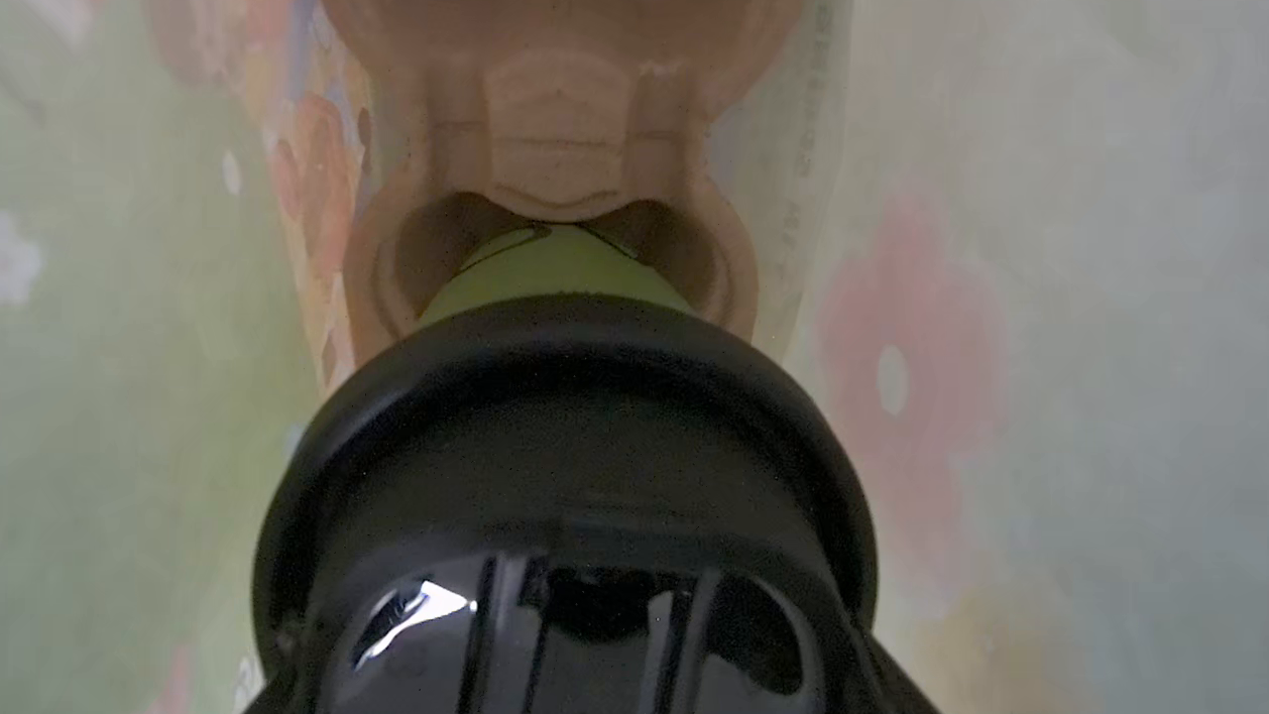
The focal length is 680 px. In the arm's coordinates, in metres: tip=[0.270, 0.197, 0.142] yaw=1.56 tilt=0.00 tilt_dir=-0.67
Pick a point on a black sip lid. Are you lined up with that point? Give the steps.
Black sip lid: at (499, 592)
Where the gripper would land: (576, 662)
Error right in the picture ≈ -0.009 m
Error up in the picture ≈ 0.020 m
Picture right, in the arm's axes = (cos(yaw), sin(yaw)) = (cos(1.56), sin(1.56)) = (0.011, 1.000)
Picture up, in the arm's axes = (-sin(yaw), cos(yaw)) = (-1.000, 0.011)
Move = error right · picture right + error up · picture up = -0.009 · (0.011, 1.000) + 0.020 · (-1.000, 0.011) = (-0.020, -0.009) m
Target = tip + move = (0.270, 0.197) + (-0.020, -0.009) = (0.250, 0.188) m
Length of the move = √((-0.020)² + (-0.009)²) = 0.022 m
Lined up (within 0.02 m)? 0.022 ≥ 0.02, so no
